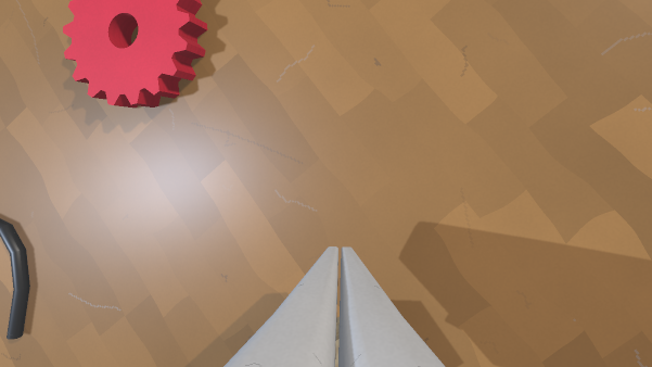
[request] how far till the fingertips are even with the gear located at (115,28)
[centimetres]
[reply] 7 cm
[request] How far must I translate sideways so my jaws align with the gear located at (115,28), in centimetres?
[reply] left: 9 cm
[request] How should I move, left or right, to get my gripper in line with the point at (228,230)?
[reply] left
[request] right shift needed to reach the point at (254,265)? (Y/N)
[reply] N
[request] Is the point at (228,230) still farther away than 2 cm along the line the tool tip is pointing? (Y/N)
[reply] Y
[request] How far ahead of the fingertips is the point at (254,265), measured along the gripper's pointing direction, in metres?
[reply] 0.02 m
